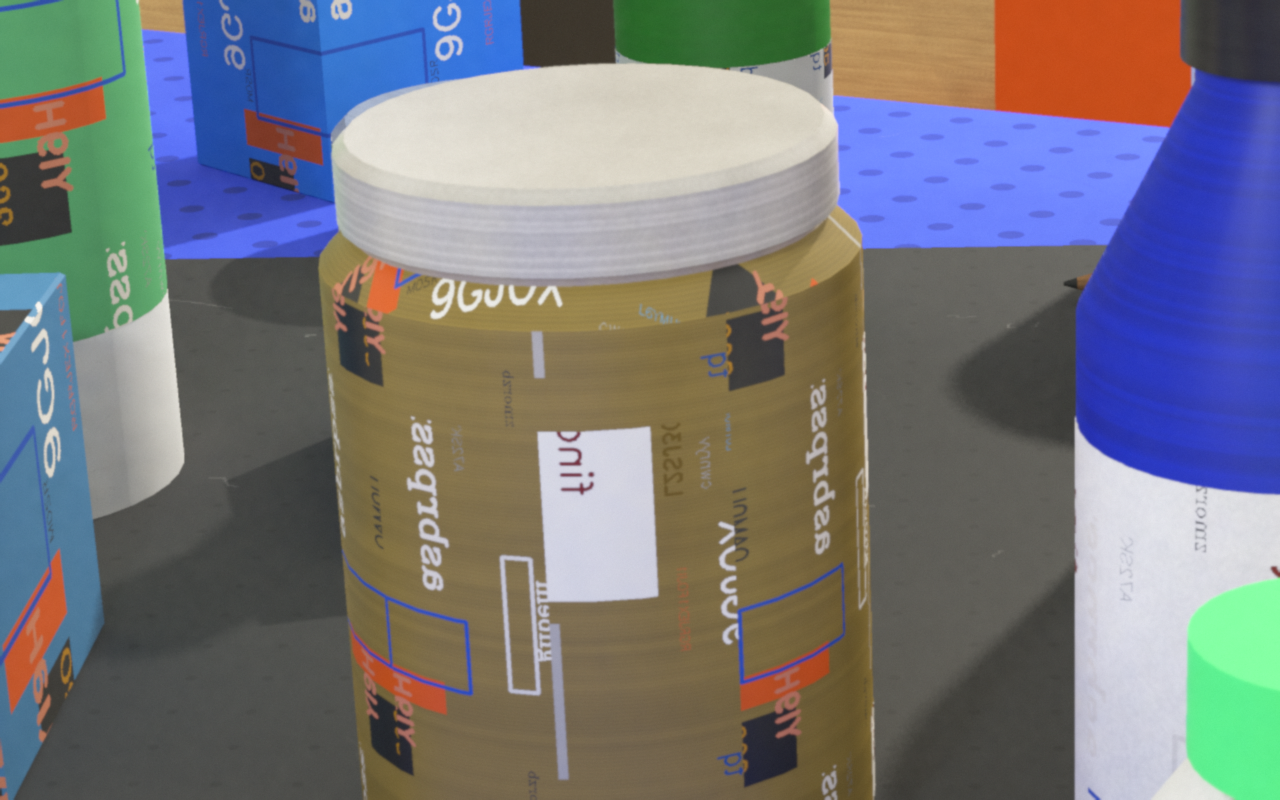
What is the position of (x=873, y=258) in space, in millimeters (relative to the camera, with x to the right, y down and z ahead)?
(61, -37, 830)

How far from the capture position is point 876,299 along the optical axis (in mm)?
797

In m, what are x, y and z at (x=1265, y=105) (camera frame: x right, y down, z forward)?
(0.080, -0.038, 0.409)

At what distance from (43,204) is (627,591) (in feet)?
0.743

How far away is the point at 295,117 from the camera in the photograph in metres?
0.907

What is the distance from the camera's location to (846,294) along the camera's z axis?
1.596 feet

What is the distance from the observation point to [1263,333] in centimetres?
40.5

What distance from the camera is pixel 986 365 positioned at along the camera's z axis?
0.747 meters

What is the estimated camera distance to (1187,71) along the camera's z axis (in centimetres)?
362.2

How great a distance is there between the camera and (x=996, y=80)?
12.297ft

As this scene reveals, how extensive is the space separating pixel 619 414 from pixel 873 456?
23.4 cm

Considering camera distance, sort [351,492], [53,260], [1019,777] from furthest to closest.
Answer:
[53,260]
[1019,777]
[351,492]

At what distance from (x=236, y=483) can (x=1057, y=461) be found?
0.586 feet

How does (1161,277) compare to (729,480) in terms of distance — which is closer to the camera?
(1161,277)

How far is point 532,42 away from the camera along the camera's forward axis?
233.5 centimetres

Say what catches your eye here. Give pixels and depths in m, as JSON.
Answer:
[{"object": "jar", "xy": [602, 440], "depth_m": 0.467}]

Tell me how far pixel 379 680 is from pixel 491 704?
2.5 centimetres

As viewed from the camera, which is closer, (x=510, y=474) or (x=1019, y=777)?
(x=510, y=474)
